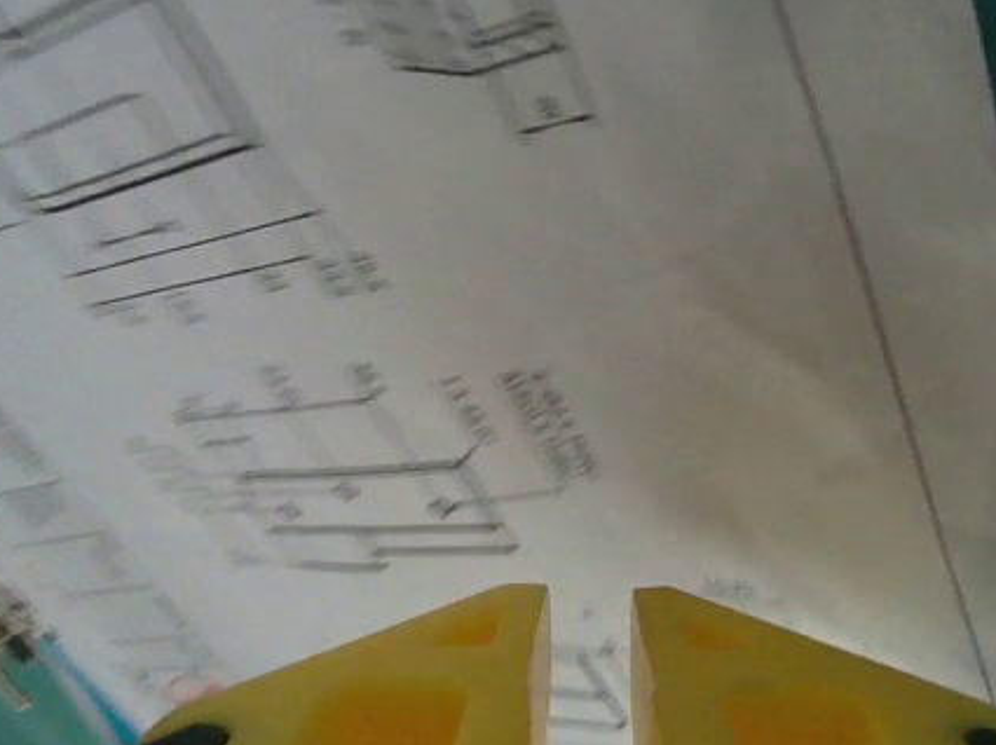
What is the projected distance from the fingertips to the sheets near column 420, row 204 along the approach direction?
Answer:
0.5 in
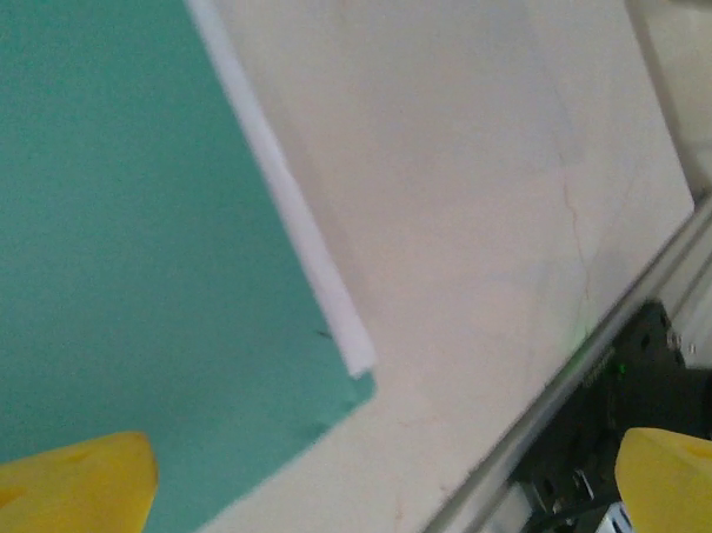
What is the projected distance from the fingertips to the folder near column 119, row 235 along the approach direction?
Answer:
3.0 in
